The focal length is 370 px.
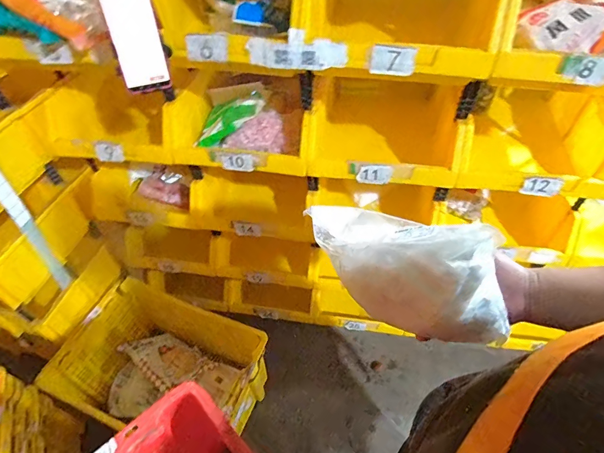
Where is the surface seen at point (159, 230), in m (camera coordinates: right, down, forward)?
(-0.500, 0.013, 1.312)

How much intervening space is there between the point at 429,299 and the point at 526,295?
131mm

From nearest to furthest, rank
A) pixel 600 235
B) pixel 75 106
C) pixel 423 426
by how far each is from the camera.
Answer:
pixel 423 426
pixel 75 106
pixel 600 235

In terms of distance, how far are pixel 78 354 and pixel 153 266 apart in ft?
1.18

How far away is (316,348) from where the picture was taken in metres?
1.44

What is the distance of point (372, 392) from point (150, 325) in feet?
2.91

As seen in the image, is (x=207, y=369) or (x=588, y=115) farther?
(x=207, y=369)

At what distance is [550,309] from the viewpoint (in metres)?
0.41

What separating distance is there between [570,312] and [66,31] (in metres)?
0.95

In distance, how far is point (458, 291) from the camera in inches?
14.40

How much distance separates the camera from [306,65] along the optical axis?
2.322ft

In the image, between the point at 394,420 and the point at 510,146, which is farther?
the point at 394,420

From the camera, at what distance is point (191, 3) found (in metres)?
0.98

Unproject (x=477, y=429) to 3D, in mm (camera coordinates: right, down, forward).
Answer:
(124, 143, 264)

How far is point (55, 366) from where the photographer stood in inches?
44.62

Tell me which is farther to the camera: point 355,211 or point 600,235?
point 600,235

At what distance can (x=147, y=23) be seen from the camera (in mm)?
622

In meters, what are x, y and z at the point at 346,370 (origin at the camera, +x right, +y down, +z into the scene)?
(0.165, 0.539, 1.399)

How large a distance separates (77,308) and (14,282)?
244 millimetres

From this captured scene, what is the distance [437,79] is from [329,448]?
1.14 meters

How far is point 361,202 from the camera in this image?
1.28 metres

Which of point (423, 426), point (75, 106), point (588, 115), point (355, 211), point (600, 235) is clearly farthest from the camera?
point (600, 235)

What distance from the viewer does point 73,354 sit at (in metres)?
1.18
